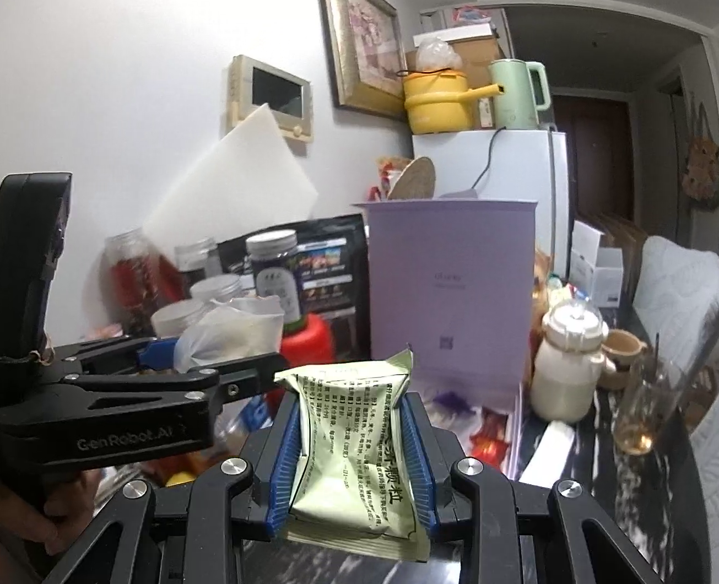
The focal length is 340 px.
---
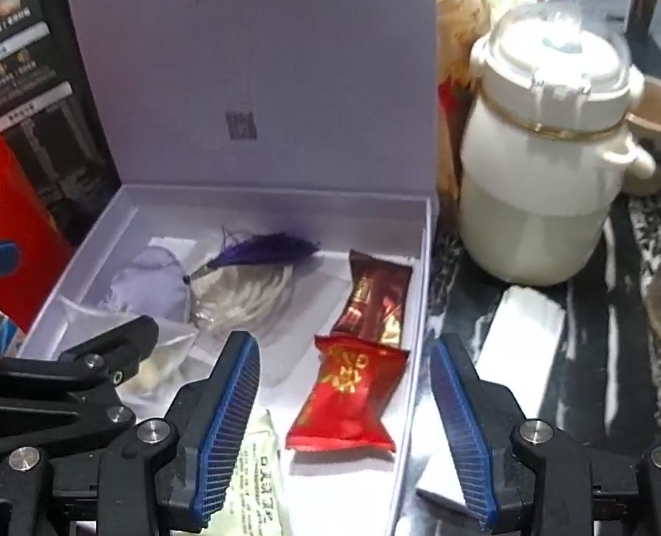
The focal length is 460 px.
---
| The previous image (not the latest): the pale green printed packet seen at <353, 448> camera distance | 4.1 inches |
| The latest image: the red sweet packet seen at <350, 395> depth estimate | 8.4 inches |
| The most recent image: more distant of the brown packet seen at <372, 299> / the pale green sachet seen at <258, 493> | the brown packet |
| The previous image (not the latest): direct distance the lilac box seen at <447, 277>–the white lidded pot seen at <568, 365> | 7.6 inches |
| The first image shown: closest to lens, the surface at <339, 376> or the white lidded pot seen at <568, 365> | the surface at <339, 376> |
